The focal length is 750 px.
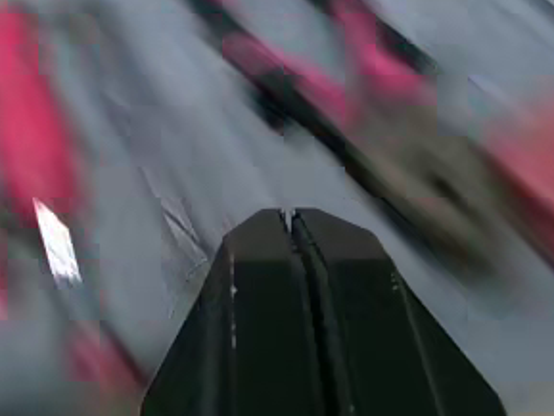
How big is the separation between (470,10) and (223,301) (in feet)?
0.65

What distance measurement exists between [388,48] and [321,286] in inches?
6.54

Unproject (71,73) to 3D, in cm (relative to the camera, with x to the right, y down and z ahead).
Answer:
(-6.4, -4.2, 22.9)

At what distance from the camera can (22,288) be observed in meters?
0.18

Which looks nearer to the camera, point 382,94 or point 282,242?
point 282,242

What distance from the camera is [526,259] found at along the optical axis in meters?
0.18

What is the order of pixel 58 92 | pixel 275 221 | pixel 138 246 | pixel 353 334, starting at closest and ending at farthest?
pixel 353 334 < pixel 275 221 < pixel 138 246 < pixel 58 92

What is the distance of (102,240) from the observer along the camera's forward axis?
184mm

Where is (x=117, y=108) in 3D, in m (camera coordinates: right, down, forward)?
(-0.047, -0.029, 0.218)

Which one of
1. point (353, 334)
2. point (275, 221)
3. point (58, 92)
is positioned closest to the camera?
point (353, 334)

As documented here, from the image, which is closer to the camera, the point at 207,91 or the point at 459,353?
the point at 459,353

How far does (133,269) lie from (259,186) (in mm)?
39

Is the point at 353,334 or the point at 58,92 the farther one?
the point at 58,92

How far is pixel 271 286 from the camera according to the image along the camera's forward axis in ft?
0.24

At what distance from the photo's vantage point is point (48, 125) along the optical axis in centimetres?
21.2

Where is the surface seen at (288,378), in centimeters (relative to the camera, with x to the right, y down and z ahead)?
(0.1, 1.4, 6.4)

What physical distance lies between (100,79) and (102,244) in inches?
2.61

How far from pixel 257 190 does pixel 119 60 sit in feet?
0.24

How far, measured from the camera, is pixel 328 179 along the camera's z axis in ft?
0.63

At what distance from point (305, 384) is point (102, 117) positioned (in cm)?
16.6

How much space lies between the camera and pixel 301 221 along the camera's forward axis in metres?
0.09

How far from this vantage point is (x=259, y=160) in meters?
0.20

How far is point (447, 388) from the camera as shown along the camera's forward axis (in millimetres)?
66
